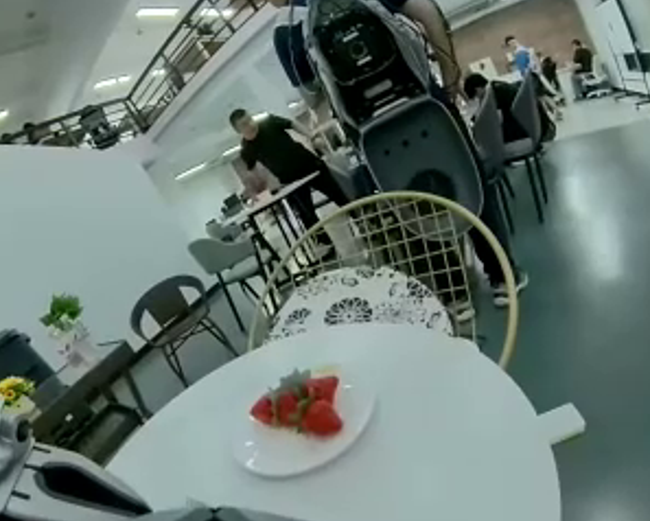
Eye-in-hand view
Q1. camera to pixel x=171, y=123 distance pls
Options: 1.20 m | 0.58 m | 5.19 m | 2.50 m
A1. 5.19 m

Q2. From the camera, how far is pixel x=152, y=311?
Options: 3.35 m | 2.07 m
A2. 2.07 m

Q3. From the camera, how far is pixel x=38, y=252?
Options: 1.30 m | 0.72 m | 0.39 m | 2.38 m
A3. 2.38 m

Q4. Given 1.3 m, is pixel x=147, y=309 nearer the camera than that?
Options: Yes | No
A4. No

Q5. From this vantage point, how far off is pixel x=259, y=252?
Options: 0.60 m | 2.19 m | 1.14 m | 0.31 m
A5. 2.19 m

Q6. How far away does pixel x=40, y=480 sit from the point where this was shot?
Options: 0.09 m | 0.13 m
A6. 0.13 m

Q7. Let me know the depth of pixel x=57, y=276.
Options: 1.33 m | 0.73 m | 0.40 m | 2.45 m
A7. 2.45 m

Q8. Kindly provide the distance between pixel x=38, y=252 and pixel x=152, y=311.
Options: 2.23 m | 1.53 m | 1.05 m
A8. 1.53 m

